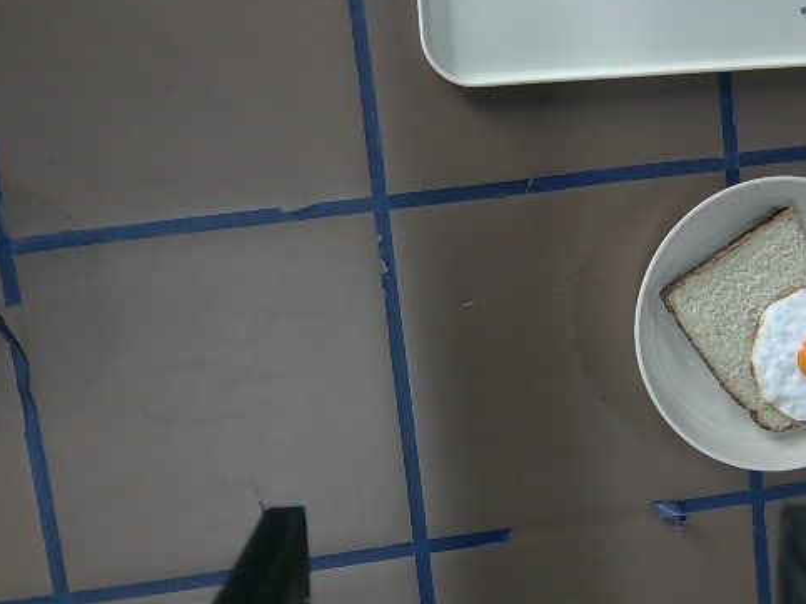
the bread from gripper fingertips = 387 millimetres
